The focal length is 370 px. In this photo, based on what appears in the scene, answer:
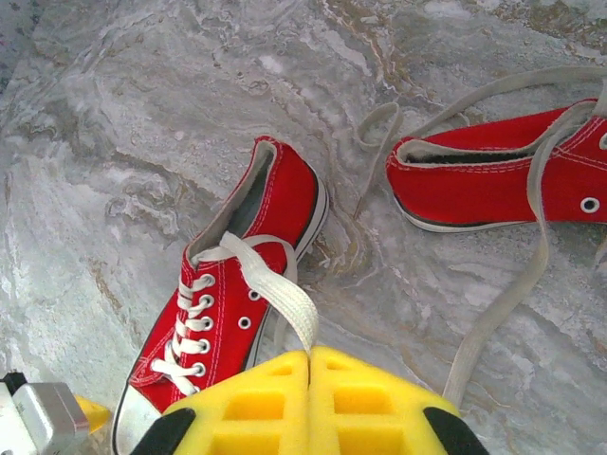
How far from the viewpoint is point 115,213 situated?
375 mm

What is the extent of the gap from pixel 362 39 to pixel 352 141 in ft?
0.32

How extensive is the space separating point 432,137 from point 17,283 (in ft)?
1.47

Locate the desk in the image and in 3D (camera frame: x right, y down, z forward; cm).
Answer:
(143, 143), at (-16.9, -8.9, 38.8)

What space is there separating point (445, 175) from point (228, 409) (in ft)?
0.57

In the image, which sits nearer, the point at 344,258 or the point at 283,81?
the point at 344,258

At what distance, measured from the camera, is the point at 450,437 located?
0.183 feet

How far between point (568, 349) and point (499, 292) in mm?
46

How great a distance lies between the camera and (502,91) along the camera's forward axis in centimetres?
26.1

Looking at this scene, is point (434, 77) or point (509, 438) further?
point (434, 77)

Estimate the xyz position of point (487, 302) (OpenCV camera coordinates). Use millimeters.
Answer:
(114, 47, 230)

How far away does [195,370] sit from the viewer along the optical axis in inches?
9.58

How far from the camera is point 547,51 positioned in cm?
25.8

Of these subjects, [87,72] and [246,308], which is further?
[87,72]

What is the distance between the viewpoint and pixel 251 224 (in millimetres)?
249

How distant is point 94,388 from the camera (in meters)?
0.33

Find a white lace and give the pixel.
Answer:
[277, 289]

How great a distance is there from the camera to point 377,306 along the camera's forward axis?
0.25m

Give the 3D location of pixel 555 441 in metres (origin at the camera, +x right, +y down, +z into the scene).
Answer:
(0.136, 0.116, 0.200)
